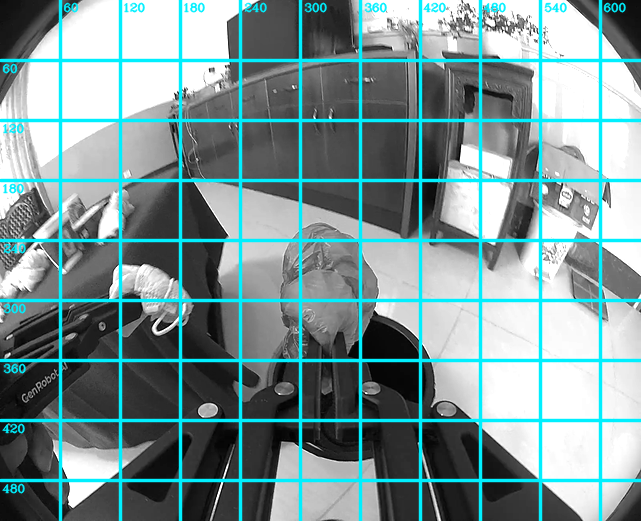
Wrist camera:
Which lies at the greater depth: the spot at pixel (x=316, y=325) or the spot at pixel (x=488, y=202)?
spot at pixel (x=488, y=202)
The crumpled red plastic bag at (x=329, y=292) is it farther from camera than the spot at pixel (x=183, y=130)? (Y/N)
N
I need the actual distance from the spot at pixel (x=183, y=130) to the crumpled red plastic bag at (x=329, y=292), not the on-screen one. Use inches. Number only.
99.5
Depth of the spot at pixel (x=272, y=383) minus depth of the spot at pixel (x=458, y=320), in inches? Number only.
-13.4
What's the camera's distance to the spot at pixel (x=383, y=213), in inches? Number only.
39.8
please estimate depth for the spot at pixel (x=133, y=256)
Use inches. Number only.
8.9
